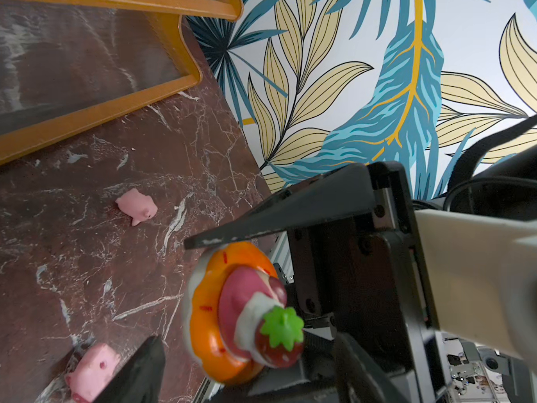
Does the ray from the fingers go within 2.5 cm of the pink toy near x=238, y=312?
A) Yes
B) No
A
